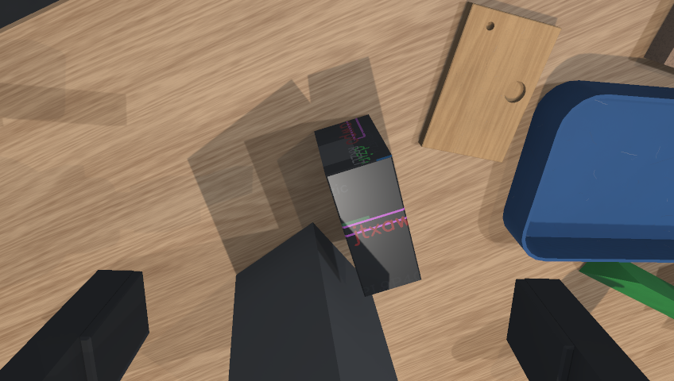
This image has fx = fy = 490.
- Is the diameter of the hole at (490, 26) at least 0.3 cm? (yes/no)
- Yes.
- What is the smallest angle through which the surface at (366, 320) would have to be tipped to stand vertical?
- About 0°.
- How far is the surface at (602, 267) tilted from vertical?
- About 0°.
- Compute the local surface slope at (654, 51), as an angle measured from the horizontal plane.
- About 90°.
